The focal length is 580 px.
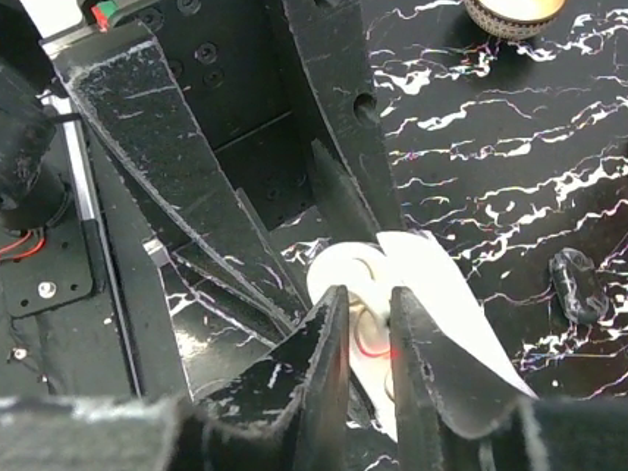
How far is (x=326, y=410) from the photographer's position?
0.083m

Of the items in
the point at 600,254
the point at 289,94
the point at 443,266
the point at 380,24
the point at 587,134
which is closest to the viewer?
the point at 443,266

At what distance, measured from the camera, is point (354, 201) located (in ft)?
0.529

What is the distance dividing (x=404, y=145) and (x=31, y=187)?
325mm

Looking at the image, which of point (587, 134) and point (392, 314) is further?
point (587, 134)

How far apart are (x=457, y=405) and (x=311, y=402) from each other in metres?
0.019

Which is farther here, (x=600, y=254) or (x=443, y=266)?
(x=600, y=254)

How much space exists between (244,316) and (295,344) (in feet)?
0.290

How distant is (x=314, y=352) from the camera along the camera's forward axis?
0.317 ft

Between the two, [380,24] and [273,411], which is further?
[380,24]

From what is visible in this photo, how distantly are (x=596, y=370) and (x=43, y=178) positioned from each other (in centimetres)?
49.4

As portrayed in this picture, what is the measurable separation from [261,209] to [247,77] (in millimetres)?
53

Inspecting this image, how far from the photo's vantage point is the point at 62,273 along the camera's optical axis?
507 mm

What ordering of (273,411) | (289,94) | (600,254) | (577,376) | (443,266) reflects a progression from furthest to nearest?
(600,254) → (577,376) → (289,94) → (443,266) → (273,411)

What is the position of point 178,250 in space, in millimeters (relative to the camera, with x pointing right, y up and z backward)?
(-42, -5, -186)

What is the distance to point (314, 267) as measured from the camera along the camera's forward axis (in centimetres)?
15.9

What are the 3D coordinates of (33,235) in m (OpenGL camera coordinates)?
(-0.240, 0.000, -0.518)

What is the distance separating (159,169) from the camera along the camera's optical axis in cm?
14.1

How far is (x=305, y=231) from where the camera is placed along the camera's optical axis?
529 mm

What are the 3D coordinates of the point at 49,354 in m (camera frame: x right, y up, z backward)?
(-0.213, -0.096, -0.489)

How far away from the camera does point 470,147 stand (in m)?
0.558

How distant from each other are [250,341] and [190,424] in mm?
467

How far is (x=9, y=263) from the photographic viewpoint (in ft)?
1.679
